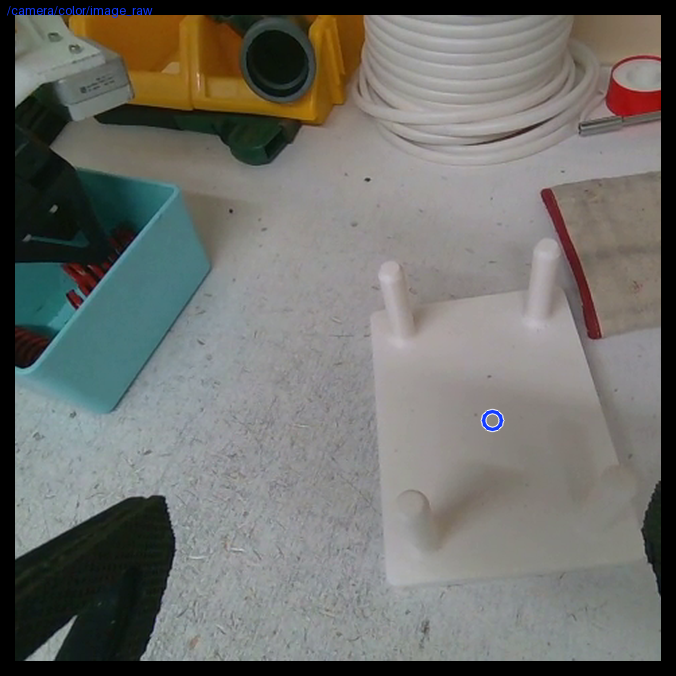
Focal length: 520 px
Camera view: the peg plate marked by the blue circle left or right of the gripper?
Right.
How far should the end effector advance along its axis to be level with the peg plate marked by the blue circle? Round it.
16 centimeters.
